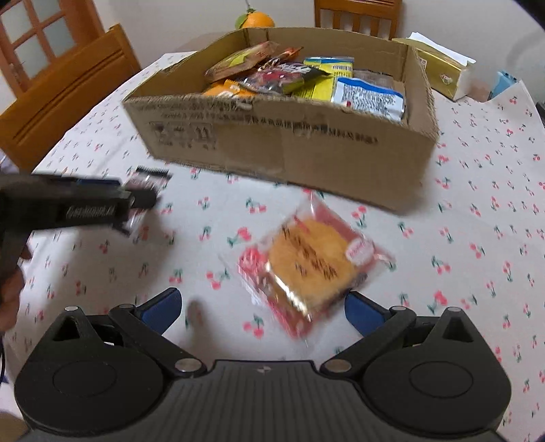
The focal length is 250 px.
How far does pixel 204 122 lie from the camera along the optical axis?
0.173 metres

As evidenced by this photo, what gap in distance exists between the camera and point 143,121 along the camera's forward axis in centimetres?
19.2

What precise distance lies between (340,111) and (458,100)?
0.334 meters

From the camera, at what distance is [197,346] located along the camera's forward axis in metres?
0.146

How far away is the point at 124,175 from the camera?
0.238 m

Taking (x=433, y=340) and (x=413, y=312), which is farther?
(x=413, y=312)

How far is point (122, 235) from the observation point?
0.646 feet

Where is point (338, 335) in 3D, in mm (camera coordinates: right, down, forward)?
(44, 62, 140)

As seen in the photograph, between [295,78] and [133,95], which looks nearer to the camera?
[133,95]

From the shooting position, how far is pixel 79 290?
17.3 cm

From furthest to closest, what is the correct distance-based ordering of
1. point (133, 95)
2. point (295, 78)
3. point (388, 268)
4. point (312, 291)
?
point (295, 78)
point (133, 95)
point (388, 268)
point (312, 291)

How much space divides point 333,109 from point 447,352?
128 millimetres

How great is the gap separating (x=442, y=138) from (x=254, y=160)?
0.721ft

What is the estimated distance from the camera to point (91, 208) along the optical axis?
0.380ft

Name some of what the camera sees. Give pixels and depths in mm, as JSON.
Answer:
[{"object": "gold tissue box", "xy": [442, 73], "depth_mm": 249}]

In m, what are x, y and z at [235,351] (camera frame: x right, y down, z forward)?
(-0.018, 0.072, 0.142)

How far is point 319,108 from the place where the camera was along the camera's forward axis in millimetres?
129

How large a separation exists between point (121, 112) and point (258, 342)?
390 mm
